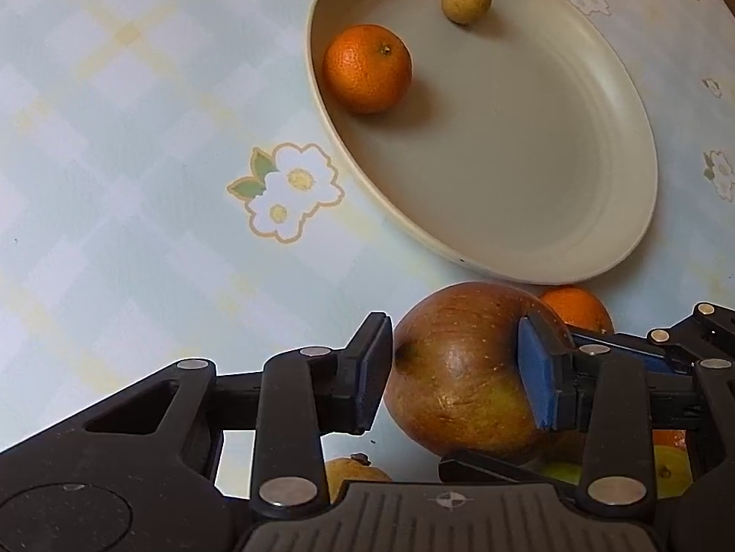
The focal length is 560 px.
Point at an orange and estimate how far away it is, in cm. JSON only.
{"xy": [366, 61], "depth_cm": 21.6}
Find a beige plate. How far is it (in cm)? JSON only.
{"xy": [515, 159], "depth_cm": 27.4}
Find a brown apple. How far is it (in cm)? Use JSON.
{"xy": [453, 392], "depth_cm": 14.5}
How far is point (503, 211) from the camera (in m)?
0.26
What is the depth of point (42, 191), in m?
0.16
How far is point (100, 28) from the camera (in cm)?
19.7
